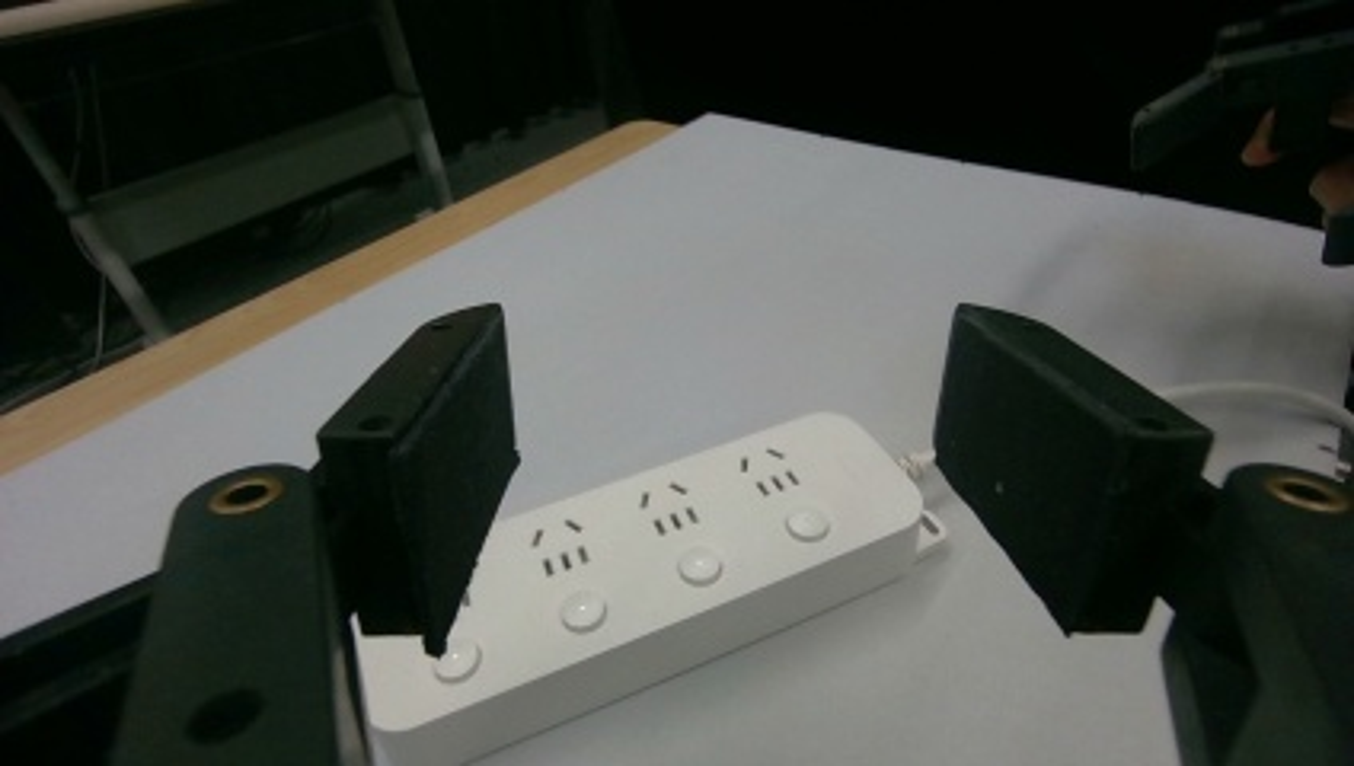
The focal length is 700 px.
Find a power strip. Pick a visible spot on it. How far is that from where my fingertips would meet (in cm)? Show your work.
Where the fingertips would meet: at (708, 353), depth ≈ 10.8 cm
Power strip: at (637, 579), depth ≈ 23.8 cm
Ahead = object depth - fingertip depth = 23.8 - 10.8 = 13.0 cm
Right of the fingertips ≈ -1.9 cm
Down from the fingertips ≈ 7.2 cm
Total distance = sqrt(ahead^2 + right^2 + down^2) = sqrt(13.0^2 + (-1.9)^2 + 7.2^2) = 15.0 cm
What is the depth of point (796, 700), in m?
0.232
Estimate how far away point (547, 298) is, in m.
0.443
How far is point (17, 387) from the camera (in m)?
1.408
